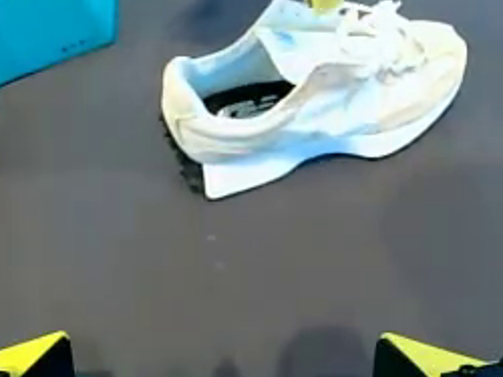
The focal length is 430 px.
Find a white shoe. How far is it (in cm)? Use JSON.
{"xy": [355, 79], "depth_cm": 30.1}
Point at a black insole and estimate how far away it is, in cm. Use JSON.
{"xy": [246, 99], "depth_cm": 36.8}
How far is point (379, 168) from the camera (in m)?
0.36
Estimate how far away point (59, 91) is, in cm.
50.2
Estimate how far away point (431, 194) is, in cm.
33.7
